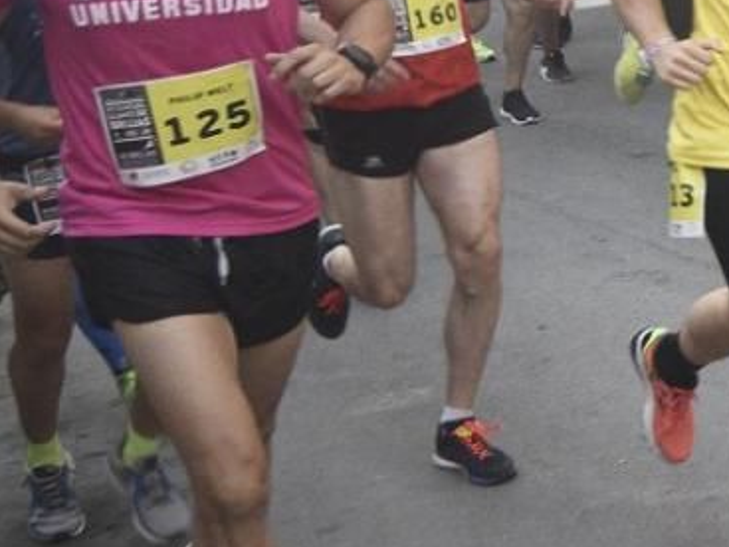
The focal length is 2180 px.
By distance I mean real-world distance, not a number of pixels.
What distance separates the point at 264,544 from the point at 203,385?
294 millimetres

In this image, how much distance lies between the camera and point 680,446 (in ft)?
16.9

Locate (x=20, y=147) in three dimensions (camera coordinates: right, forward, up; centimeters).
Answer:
(-84, 538, 31)

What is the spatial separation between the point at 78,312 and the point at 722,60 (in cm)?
189

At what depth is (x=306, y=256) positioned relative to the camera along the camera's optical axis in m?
4.07

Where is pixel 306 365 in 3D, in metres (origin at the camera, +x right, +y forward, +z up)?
(-0.18, 6.94, -0.29)

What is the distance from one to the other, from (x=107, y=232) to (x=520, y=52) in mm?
6723

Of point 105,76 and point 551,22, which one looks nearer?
point 105,76

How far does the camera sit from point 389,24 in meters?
4.11

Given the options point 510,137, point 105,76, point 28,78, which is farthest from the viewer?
point 510,137

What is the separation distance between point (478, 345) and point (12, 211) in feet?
6.08

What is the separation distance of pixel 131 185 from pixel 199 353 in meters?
0.34

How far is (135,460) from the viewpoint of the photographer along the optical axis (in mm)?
5427

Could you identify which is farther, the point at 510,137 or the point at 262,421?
the point at 510,137

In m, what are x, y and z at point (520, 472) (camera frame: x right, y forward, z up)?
(0.40, 5.67, -0.52)

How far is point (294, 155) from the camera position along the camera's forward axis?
406 centimetres

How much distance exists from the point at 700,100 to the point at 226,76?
1.19 metres

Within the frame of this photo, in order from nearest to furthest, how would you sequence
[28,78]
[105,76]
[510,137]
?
[105,76], [28,78], [510,137]

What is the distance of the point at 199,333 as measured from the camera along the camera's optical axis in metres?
3.82

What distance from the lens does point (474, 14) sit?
803cm

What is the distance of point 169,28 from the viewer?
386 centimetres

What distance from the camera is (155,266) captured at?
12.7 feet

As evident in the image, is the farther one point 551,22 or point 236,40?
point 551,22
